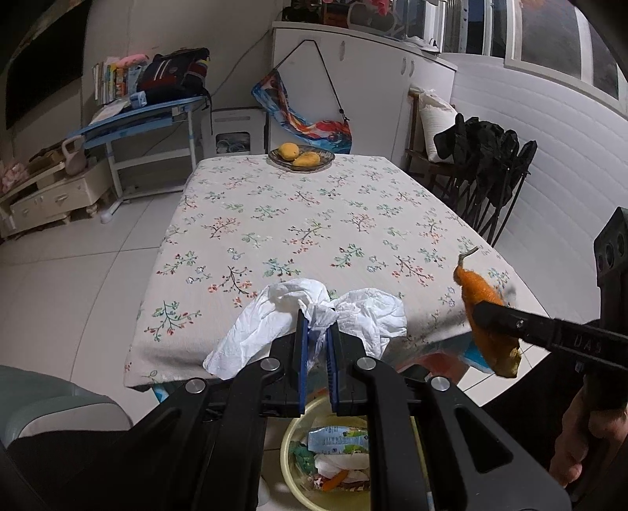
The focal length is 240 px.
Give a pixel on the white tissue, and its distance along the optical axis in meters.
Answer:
(314, 314), 0.111 meters

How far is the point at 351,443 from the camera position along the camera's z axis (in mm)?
361

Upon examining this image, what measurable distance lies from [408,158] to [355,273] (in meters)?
1.43

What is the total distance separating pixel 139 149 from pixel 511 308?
1.77 meters

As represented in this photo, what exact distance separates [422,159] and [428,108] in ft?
1.12

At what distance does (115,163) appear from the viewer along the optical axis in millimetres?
1050

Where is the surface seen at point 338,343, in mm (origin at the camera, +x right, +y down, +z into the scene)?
(10, 33, 88)

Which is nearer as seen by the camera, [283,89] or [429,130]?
[283,89]

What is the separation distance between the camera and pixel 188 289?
0.22 m

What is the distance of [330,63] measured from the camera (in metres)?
0.99

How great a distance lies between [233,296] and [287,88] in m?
1.24

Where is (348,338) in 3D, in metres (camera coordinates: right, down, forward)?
(0.014, 0.033, 0.091)

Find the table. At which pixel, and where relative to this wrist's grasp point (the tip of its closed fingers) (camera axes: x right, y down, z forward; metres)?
[298,219], offset (-0.020, -0.085, 0.209)

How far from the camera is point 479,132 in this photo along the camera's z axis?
0.85 metres

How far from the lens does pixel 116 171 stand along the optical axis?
1.09m

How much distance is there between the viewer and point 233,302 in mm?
215

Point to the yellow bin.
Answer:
[298, 483]

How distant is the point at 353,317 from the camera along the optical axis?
0.12 meters

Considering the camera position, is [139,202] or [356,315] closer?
[356,315]

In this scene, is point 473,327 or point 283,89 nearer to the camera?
point 473,327
